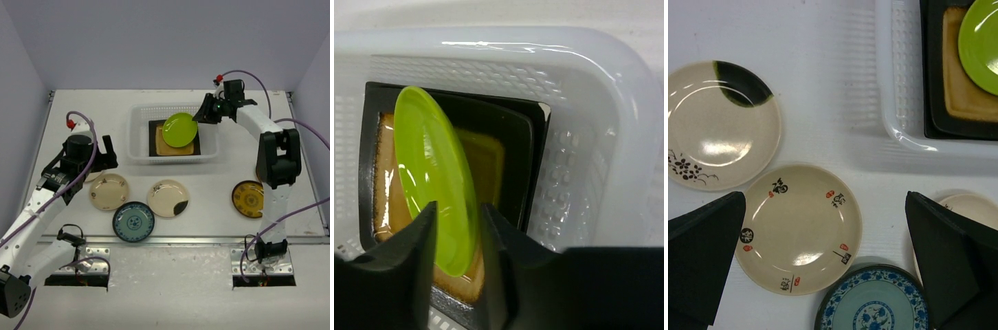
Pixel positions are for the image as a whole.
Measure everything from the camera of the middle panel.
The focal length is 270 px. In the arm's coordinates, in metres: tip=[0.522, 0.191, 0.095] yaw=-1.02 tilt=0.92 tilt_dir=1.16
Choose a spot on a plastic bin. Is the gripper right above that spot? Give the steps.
Plastic bin: at (622, 90)
Spot straight below the gripper: (472, 203)
Offset right in the picture ≈ 0.075 m
Offset up in the picture ≈ 0.057 m
Picture right, in the arm's axes = (cos(yaw), sin(yaw)) = (cos(-1.02), sin(-1.02)) = (0.523, -0.852)
Picture up, in the arm's axes = (-sin(yaw), cos(yaw)) = (0.852, 0.523)
Move = offset right * picture right + offset up * picture up = 0.075 * (0.523, -0.852) + 0.057 * (0.852, 0.523) = (0.088, -0.034) m
New position = tip + move = (0.522, 0.191) + (0.088, -0.034) = (0.610, 0.157) m
Length of the move = sqrt(0.088^2 + (-0.034)^2) = 0.094 m
Lined up (within 0.02 m)? 0.094 >= 0.02, so no
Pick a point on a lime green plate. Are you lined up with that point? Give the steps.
Lime green plate: at (433, 178)
Spot straight below the gripper: (472, 203)
Offset right in the picture ≈ -0.035 m
Offset up in the picture ≈ 0.011 m
Picture right, in the arm's axes = (cos(yaw), sin(yaw)) = (cos(-1.02), sin(-1.02)) = (0.523, -0.852)
Picture up, in the arm's axes = (-sin(yaw), cos(yaw)) = (0.852, 0.523)
Move = offset right * picture right + offset up * picture up = -0.035 * (0.523, -0.852) + 0.011 * (0.852, 0.523) = (-0.009, 0.036) m
New position = tip + move = (0.522, 0.191) + (-0.009, 0.036) = (0.513, 0.227) m
Length of the move = sqrt((-0.009)^2 + 0.036^2) = 0.037 m
Lined up (within 0.02 m)? 0.037 >= 0.02, so no
